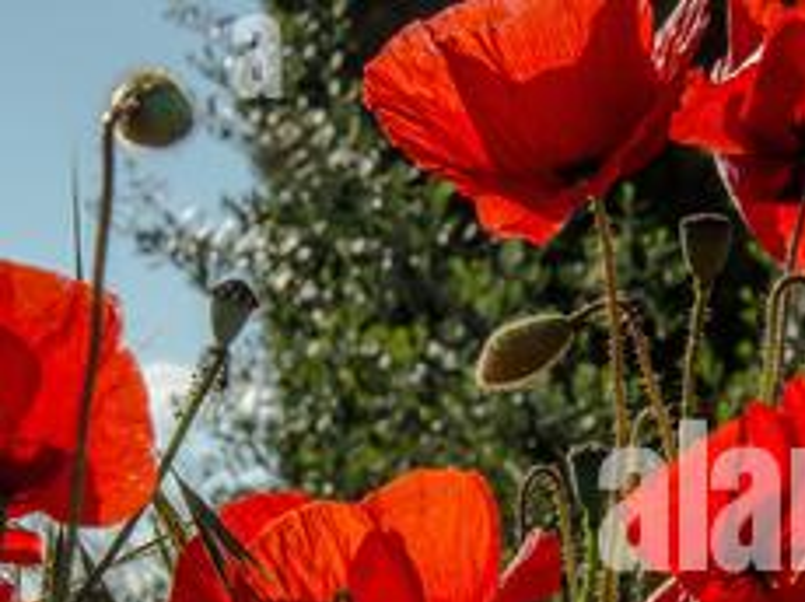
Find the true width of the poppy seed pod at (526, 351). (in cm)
about 1.1 centimeters
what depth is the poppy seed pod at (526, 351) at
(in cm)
about 80.0 centimeters
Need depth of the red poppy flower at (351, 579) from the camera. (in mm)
about 748 millimeters
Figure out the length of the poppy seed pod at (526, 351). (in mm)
about 21 millimeters
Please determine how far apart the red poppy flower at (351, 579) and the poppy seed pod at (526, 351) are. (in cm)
about 7.3 centimeters
